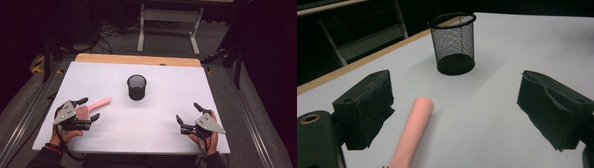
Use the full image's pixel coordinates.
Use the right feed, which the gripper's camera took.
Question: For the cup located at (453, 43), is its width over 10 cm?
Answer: Nope

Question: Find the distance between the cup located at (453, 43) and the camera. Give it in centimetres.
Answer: About 26.8 cm

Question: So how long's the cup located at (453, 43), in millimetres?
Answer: About 124 mm

